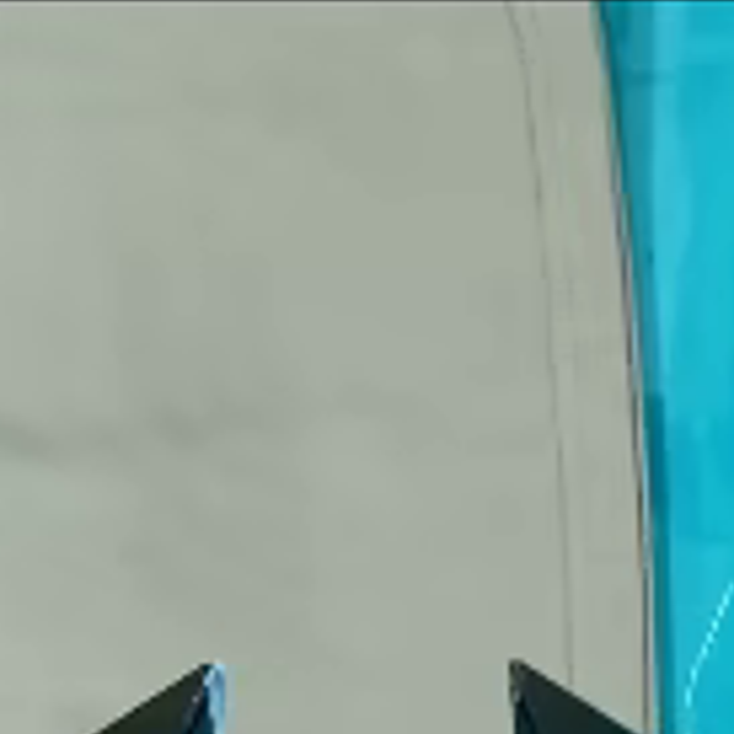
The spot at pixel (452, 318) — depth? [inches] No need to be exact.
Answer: Depth: 13 in.
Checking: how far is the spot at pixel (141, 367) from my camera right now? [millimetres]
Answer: Depth: 348 mm.
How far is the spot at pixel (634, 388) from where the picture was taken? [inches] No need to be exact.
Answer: The spot at pixel (634, 388) sits about 12 in away.
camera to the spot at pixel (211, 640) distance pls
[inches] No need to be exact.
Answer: I'd say 14 in.
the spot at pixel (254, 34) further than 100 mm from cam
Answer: Yep.
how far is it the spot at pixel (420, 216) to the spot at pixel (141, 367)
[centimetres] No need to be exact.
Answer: Around 9 cm, point to point.
